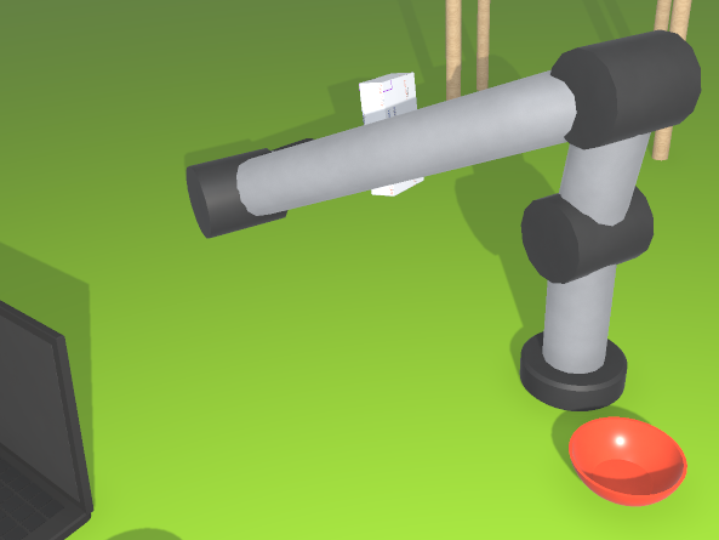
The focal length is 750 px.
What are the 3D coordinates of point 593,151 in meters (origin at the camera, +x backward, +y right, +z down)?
(-0.670, 0.208, -0.106)

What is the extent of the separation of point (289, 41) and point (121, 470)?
5.900ft

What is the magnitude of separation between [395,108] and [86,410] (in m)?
0.570

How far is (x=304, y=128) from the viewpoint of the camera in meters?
1.632

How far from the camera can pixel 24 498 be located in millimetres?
730

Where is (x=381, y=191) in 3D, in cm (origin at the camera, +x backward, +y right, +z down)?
(-109.5, 3.2, -11.5)

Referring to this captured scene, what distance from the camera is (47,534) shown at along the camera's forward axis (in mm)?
691

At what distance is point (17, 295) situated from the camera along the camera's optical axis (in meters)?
1.089

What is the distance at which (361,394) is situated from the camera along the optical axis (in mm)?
852

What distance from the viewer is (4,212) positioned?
1.343 metres

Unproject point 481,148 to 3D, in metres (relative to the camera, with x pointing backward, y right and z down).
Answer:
(-0.703, 0.115, -0.114)

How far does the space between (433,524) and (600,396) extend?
235 millimetres

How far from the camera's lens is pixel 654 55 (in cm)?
62.3

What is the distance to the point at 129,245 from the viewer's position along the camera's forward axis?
1.203 metres

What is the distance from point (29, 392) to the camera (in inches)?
27.55

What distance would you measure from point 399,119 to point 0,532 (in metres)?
0.541
